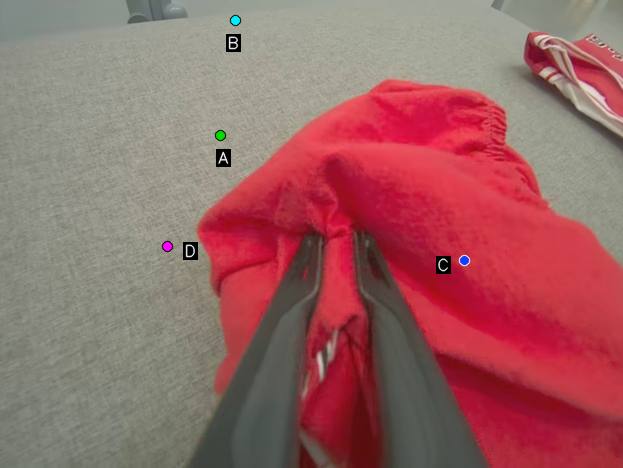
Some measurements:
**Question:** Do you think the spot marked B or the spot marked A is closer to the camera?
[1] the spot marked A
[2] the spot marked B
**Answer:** 1

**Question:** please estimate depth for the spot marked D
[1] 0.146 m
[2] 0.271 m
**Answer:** 1

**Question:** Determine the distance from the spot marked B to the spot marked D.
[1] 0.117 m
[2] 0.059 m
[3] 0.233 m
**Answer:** 3

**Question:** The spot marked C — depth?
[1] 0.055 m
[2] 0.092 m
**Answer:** 2

